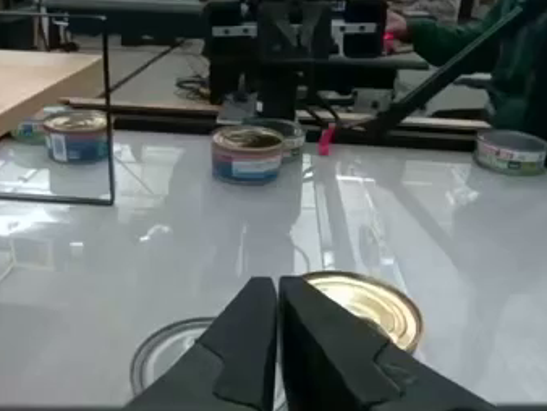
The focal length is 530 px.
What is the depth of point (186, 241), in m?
0.467
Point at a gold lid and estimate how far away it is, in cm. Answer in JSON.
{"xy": [86, 120], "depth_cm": 62.8}
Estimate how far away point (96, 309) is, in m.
0.372
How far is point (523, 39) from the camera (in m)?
0.711
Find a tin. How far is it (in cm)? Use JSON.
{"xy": [510, 151], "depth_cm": 64.8}
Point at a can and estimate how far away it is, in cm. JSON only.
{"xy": [245, 144], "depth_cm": 60.2}
